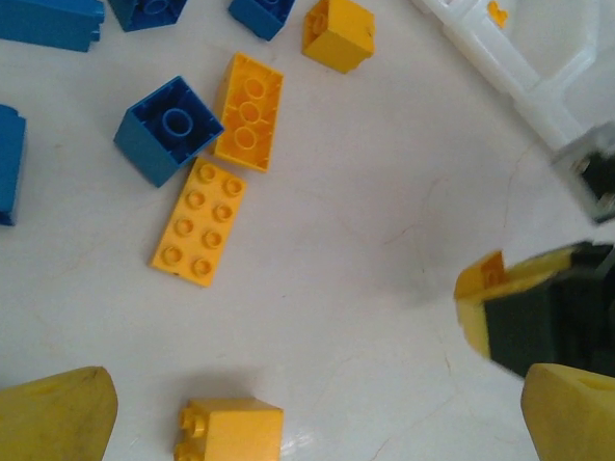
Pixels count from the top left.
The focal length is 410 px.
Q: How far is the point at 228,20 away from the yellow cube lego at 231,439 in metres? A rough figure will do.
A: 0.24 m.
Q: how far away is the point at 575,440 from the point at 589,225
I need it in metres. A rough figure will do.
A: 0.51 m.
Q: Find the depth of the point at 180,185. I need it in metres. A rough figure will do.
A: 0.22 m.
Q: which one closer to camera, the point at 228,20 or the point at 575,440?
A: The point at 575,440.
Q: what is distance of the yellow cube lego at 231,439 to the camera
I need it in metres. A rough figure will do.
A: 0.18 m.
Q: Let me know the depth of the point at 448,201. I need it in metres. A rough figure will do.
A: 0.35 m.
